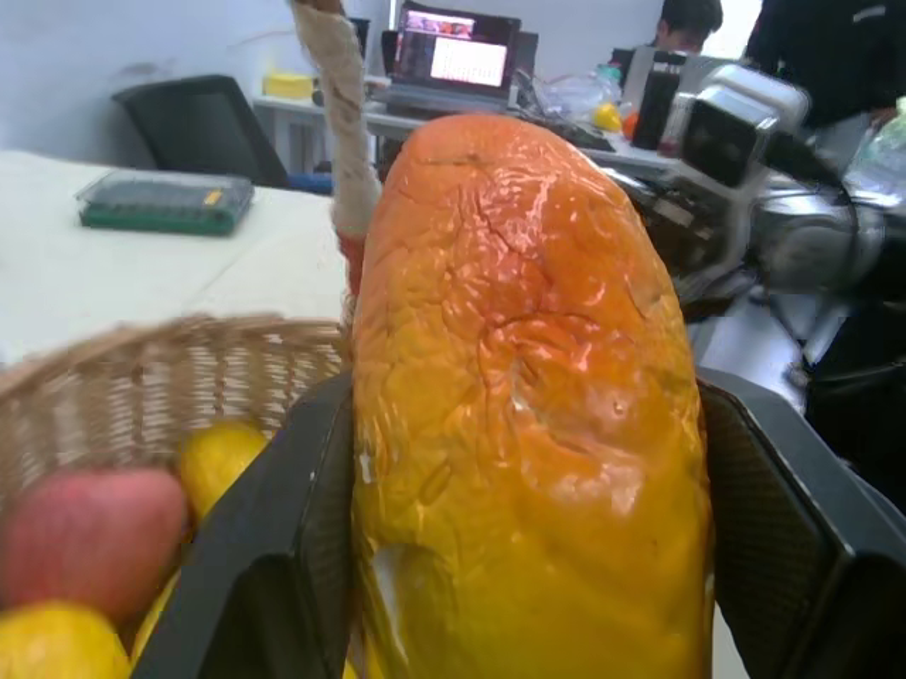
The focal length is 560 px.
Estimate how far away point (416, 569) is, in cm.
6.2
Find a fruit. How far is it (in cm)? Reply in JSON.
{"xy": [221, 451], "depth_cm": 23.2}
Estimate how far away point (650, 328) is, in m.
0.074
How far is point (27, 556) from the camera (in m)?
0.180
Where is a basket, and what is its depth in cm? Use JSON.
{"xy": [121, 396], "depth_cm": 22.7}
